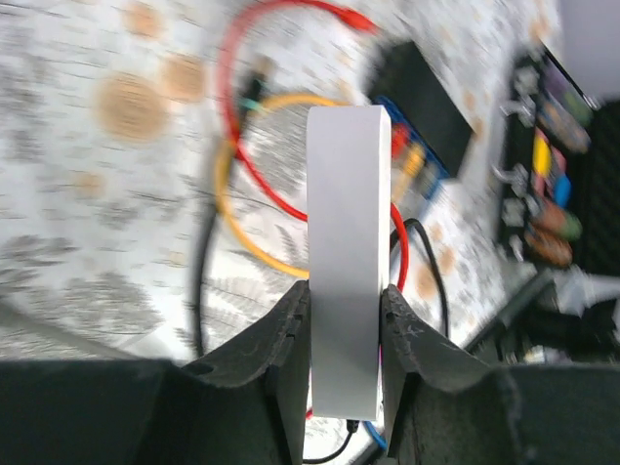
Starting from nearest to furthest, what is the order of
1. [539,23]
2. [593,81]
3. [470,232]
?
[470,232]
[539,23]
[593,81]

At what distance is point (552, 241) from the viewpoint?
57.7 cm

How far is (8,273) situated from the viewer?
22.8 centimetres

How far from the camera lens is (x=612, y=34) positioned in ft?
2.12

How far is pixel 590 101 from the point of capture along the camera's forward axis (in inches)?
26.45

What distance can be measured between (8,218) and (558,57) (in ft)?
2.57

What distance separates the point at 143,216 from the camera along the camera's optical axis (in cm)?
26.7

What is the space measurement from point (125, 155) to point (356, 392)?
20.2 centimetres

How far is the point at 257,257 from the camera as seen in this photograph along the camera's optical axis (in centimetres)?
31.7

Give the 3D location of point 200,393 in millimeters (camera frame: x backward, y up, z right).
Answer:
(-45, -17, -11)

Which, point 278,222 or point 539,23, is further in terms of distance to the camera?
point 539,23

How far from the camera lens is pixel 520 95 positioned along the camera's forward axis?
0.54 m

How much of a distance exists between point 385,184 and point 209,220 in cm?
19.0

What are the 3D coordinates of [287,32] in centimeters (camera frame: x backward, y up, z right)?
(-33.0, 15.5, -1.7)

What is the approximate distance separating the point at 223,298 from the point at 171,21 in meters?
0.18

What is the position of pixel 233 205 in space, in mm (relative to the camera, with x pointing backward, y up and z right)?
(-306, 19, -53)

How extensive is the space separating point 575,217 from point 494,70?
0.906 feet

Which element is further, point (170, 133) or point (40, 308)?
point (170, 133)

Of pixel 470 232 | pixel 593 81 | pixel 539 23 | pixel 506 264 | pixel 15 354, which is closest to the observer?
pixel 15 354

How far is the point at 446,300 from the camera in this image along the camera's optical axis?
468 millimetres

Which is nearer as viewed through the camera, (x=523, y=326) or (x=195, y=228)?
(x=195, y=228)

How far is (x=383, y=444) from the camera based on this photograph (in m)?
0.40

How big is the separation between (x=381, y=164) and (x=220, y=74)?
0.21 m
